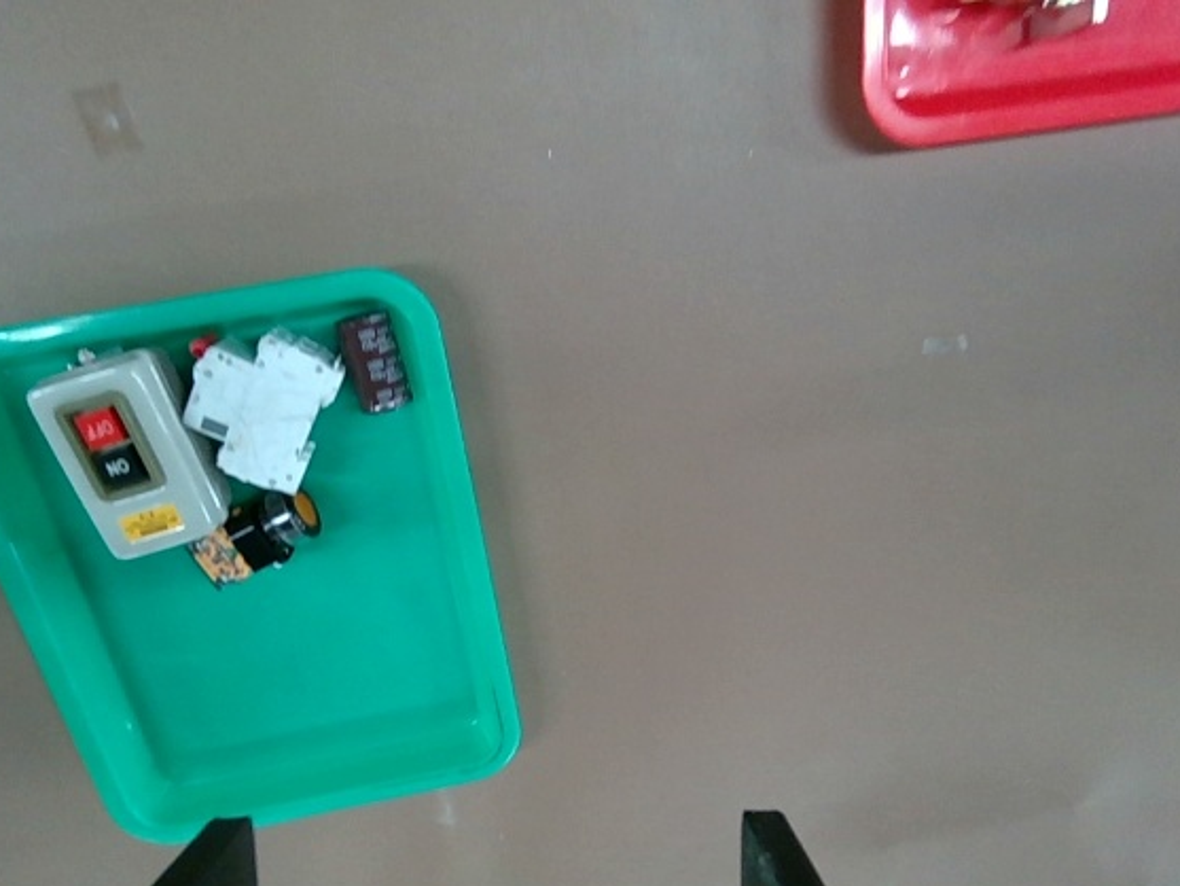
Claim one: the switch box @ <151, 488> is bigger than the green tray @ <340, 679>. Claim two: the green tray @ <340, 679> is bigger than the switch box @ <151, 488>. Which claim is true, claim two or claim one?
Claim two.

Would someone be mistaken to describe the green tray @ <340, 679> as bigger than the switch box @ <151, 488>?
No.

